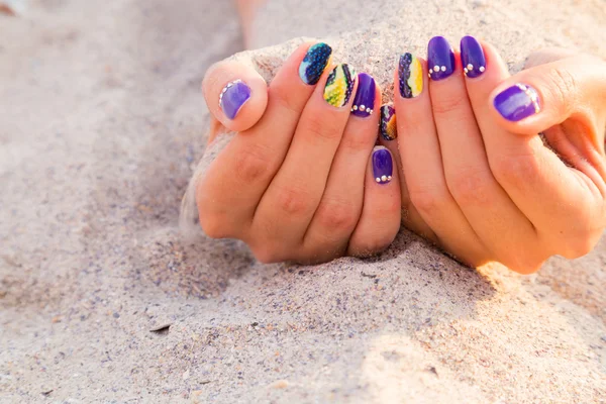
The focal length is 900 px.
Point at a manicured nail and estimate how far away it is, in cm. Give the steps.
Location: (517, 102)
Opposite edges: (495, 105), (539, 99)
Apparent span = sqrt((539 - 495)**2 + (105 - 99)**2) = 44 px
Real span ~ 1.4 cm
Distance = focal length * real span / apparent span = 900 * 1.4 / 44 = 28.6 cm
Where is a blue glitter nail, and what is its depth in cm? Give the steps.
Location: (314, 63)
Opposite edges: (304, 82), (325, 43)
Apparent span = sqrt((325 - 304)**2 + (82 - 43)**2) = 44 px
Real span ~ 1.4 cm
Distance = focal length * real span / apparent span = 900 * 1.4 / 44 = 28.6 cm
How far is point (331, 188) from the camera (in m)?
0.313
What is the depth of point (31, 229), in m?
0.364
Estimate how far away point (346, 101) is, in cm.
29.9
